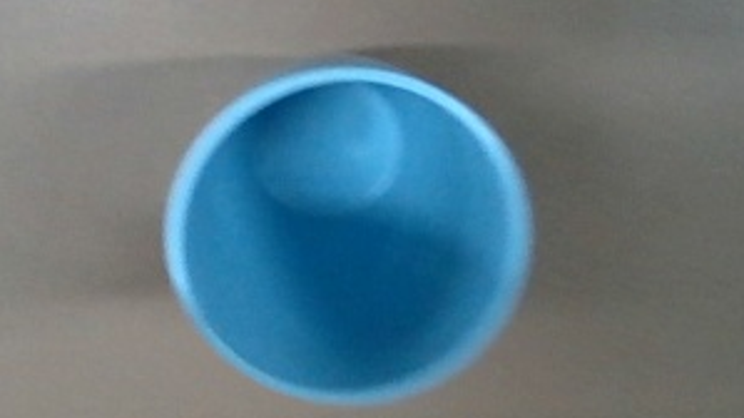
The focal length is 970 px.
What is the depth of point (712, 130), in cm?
30.5
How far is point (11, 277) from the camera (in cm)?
32.3
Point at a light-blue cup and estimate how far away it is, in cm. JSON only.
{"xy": [347, 230], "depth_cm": 30.8}
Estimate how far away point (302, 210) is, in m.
0.312
